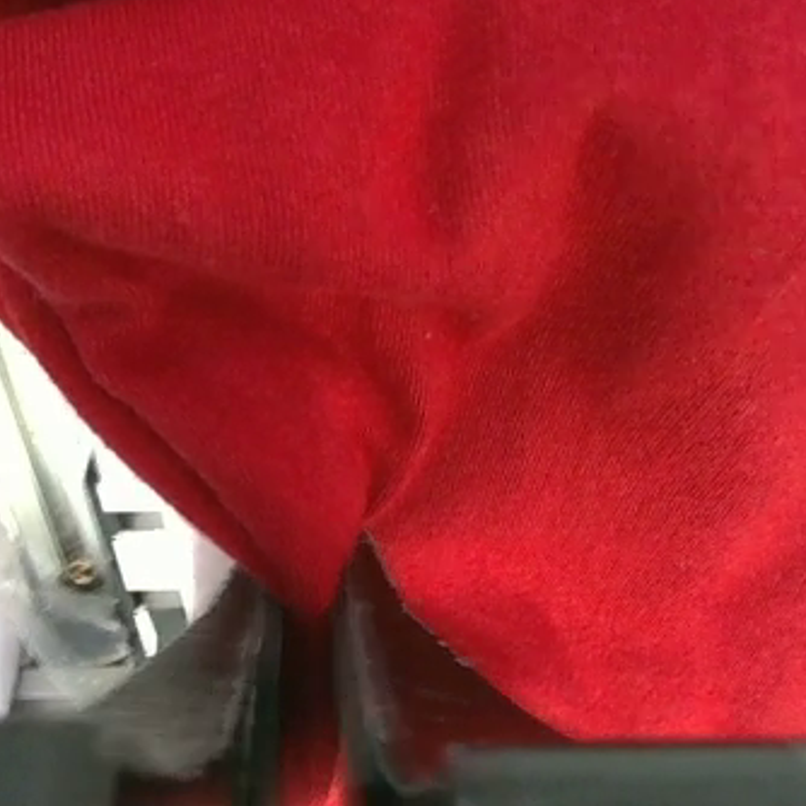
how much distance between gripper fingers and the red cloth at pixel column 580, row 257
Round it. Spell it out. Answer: six centimetres
